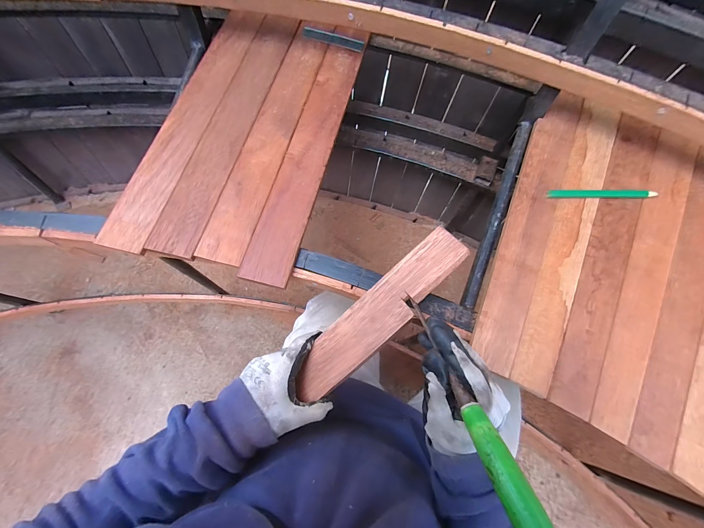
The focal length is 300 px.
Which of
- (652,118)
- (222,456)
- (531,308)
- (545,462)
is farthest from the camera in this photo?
(545,462)

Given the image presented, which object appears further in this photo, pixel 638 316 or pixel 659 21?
pixel 659 21

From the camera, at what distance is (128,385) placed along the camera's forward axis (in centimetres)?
75.3

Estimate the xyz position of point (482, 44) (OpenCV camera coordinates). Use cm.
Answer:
(19.3, -32.5, 43.6)

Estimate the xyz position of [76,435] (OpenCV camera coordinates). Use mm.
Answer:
(-663, 411, 709)

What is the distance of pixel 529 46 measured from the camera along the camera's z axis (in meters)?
0.425

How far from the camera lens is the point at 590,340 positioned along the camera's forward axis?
371 millimetres

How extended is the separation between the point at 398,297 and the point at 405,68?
0.560 metres

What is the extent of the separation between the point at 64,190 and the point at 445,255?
112.6 centimetres

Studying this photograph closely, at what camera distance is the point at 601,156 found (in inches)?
18.56

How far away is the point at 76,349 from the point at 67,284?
186mm

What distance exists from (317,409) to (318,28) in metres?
0.647

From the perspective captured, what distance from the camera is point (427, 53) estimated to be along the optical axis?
0.560 metres

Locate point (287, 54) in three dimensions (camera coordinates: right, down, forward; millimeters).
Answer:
(-115, -371, 523)

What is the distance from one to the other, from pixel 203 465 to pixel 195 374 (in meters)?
0.546

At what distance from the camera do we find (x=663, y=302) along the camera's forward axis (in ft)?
1.290

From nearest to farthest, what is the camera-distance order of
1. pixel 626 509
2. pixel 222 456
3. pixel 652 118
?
pixel 222 456
pixel 652 118
pixel 626 509

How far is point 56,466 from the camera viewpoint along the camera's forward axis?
68.9 centimetres

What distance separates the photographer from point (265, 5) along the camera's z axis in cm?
46.5

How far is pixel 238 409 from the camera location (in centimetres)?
32.5

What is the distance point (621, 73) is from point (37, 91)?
1.168 metres

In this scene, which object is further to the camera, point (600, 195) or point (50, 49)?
point (50, 49)

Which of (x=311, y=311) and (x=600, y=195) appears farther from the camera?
(x=311, y=311)
